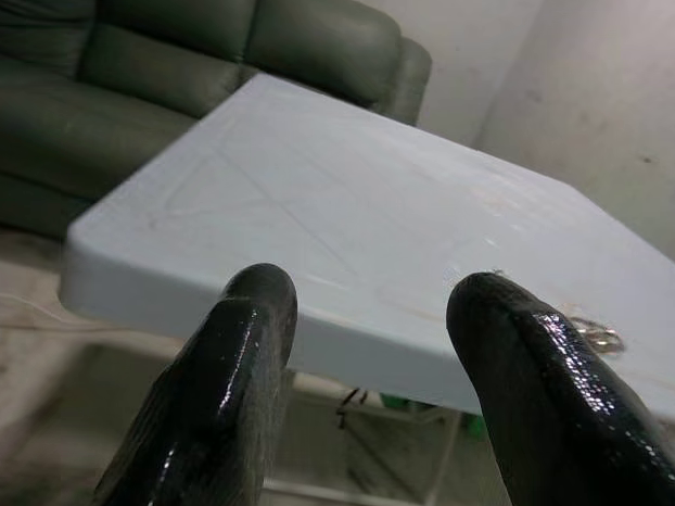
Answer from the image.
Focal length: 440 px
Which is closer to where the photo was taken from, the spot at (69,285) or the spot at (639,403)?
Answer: the spot at (639,403)
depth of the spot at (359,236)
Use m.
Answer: 0.346 m
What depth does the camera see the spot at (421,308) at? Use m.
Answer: 0.274 m
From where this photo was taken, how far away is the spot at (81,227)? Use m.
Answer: 0.224 m
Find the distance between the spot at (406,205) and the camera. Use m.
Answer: 0.461 m
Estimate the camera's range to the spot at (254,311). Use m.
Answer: 0.075 m
